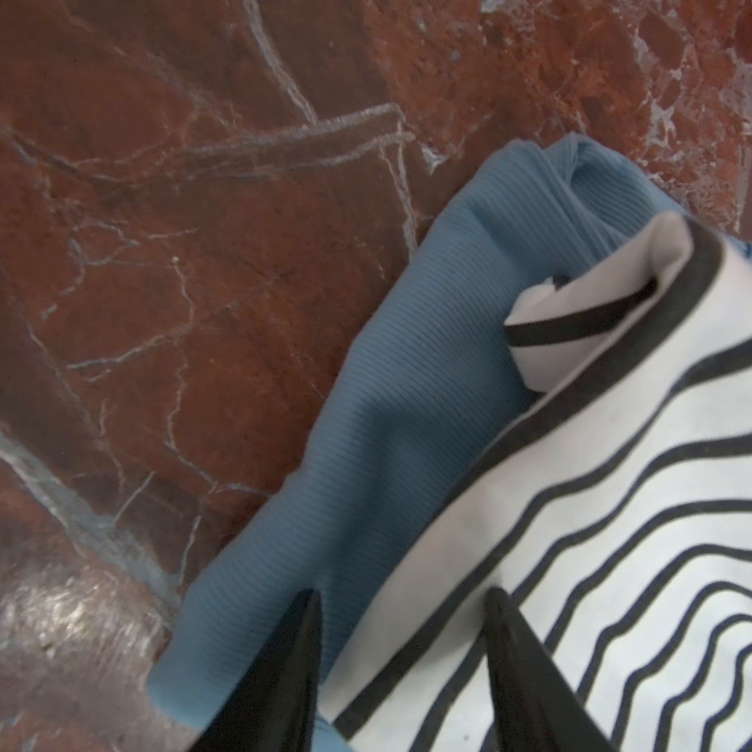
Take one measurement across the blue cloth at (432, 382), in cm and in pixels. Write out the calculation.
Physical size ≈ 18.1 cm
Edges: (176, 719), (609, 150)
Size in the image = sqrt((609 - 176)^2 + (719 - 150)^2) = 715 px
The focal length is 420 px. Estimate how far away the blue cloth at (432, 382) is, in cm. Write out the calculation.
Distance from the camera = focal length * physical size / size in the image = 420 * 18.1 / 715 = 10.6 cm
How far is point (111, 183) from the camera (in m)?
0.101
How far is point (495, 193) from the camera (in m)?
0.110
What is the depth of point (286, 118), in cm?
11.2
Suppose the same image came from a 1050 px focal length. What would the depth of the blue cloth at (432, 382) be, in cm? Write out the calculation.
Distance from the camera = focal length * physical size / size in the image = 1050 * 18.1 / 715 = 26.6 cm
